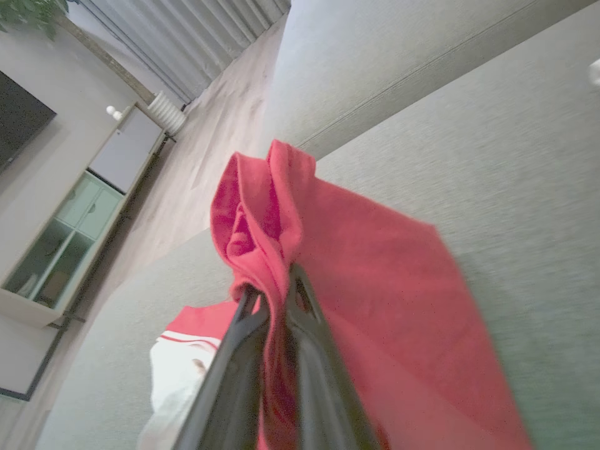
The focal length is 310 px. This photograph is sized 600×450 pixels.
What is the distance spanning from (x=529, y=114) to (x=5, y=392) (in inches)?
96.00

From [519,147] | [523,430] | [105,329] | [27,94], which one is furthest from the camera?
[27,94]

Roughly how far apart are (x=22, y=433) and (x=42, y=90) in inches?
98.65

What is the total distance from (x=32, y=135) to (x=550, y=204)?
291.9 centimetres

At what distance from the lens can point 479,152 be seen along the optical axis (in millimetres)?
235

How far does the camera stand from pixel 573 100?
8.53 inches

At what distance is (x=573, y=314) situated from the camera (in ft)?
0.48

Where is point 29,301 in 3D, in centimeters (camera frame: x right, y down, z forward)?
(-153.3, 42.9, 157.3)

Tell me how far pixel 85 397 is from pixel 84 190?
2.09 metres

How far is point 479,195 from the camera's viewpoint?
0.21 meters

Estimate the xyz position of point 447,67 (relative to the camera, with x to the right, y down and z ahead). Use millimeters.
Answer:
(192, -206, 430)

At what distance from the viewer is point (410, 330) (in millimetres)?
147

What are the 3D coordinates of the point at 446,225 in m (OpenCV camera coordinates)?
(0.097, 0.001, 0.212)

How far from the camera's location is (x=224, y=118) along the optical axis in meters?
2.30

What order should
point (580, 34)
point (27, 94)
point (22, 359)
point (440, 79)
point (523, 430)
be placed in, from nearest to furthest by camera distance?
point (523, 430) → point (580, 34) → point (440, 79) → point (22, 359) → point (27, 94)

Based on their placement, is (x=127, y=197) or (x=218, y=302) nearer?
(x=218, y=302)

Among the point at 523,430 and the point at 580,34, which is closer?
the point at 523,430

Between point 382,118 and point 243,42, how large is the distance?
343.4 cm

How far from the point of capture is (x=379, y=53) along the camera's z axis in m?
0.49

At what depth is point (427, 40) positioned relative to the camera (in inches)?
17.40

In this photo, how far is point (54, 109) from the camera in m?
2.40

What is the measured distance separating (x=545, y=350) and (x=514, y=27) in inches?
16.28

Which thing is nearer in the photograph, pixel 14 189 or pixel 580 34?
pixel 580 34
